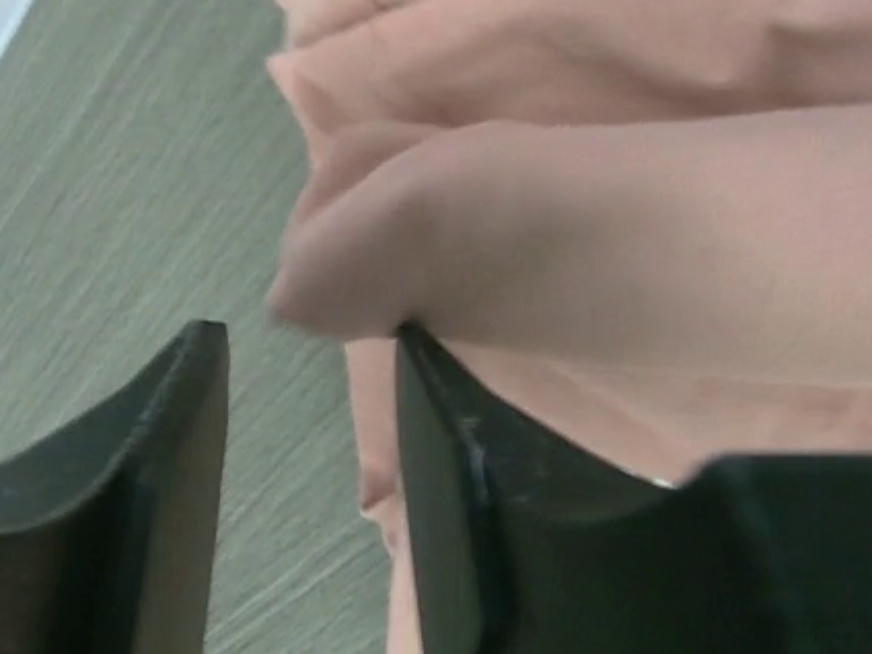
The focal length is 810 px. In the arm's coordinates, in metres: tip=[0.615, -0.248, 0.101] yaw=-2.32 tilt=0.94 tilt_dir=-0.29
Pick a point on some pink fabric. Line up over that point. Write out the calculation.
Pink fabric: pixel (630, 64)
Where the gripper would land: (346, 331)
Error right in the image: about 0.046 m
Error up in the image: about 0.054 m
Image right, in the arm's axes = (cos(yaw), sin(yaw)) = (cos(-2.32), sin(-2.32)) = (-0.681, -0.732)
Image up, in the arm's axes = (-sin(yaw), cos(yaw)) = (0.732, -0.681)
Move = error right * image right + error up * image up = 0.046 * (-0.681, -0.732) + 0.054 * (0.732, -0.681) = (0.008, -0.070) m
New position = tip + move = (0.615, -0.248) + (0.008, -0.070) = (0.623, -0.318) m
Distance to move = sqrt(0.008^2 + (-0.070)^2) = 0.070 m
Already lined up (within 0.02 m)? 0.070 >= 0.02, so no
